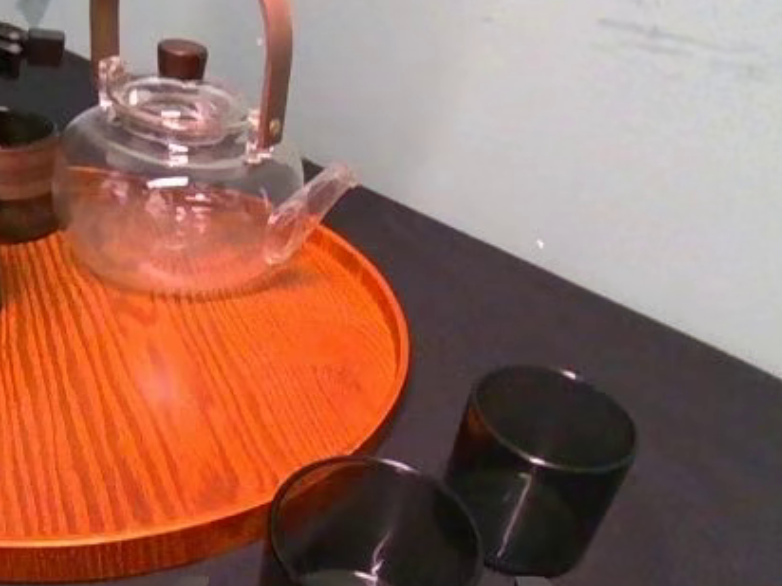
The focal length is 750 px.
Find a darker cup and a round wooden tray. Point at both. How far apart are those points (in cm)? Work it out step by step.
Darker cup: pixel (549, 431), depth ≈ 32.2 cm
Round wooden tray: pixel (107, 431), depth ≈ 31.9 cm
Gap across the image ≈ 18.9 cm
Depth gap = 32.2 − 31.9 = 0.3 cm
Total distance = √(gap across the image² + depth gap²) = √(18.9² + 0.3²) = 18.9 cm
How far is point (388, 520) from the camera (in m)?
0.262
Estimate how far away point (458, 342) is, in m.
0.427
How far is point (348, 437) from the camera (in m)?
0.338
